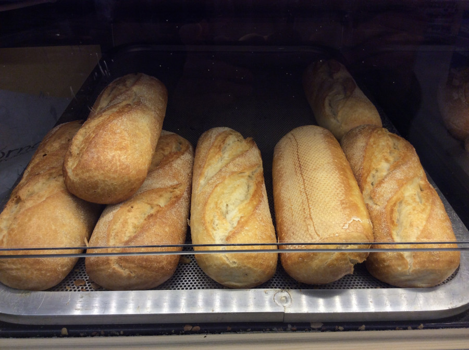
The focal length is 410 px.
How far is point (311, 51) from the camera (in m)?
0.51
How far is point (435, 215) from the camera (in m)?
0.37
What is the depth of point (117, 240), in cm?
35.9
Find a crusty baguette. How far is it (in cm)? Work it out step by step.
Position in the image: (400, 209)
Endpoints: (368, 125), (430, 286)
Size in pixels = sqrt((430 - 368)**2 + (286 - 125)**2) = 173 px
Actual size ~ 16.0 cm
Depth = focal length * actual size / size in pixels = 410 * 16.0 / 173 = 37.9 cm
